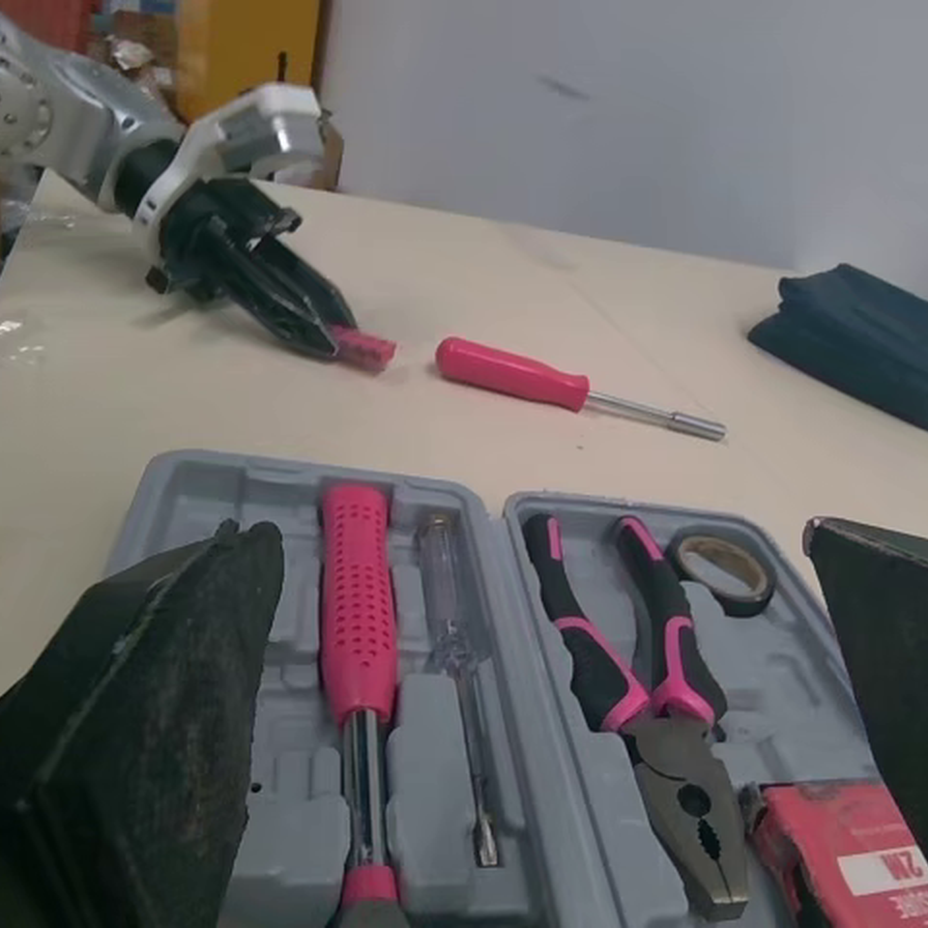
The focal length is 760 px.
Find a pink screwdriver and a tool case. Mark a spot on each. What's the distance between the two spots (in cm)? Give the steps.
Pink screwdriver: pixel (464, 362), depth ~ 41.3 cm
Tool case: pixel (584, 861), depth ~ 17.6 cm
Difference across the image ~ 15.4 cm
Depth difference = 41.3 - 17.6 = 23.7 cm
Straight-line distance = sqrt(difference across the image**2 + depth difference**2) = sqrt(15.4**2 + 23.7**2) = 28.3 cm
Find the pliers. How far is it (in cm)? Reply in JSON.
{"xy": [662, 724], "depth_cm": 21.9}
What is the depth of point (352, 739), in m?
0.20
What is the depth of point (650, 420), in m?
0.45
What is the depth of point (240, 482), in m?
0.26
